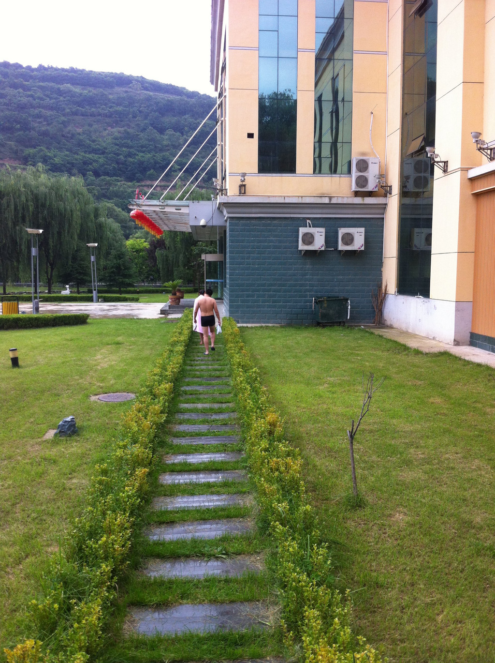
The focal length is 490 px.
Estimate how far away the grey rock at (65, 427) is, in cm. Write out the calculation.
Edges: (68, 416), (68, 436)
Actual size ≈ 24.1 cm
Size in pixels = 436 - 416 = 20 px
Depth = focal length * actual size / size in pixels = 490 * 24.1 / 20 = 590.5 cm
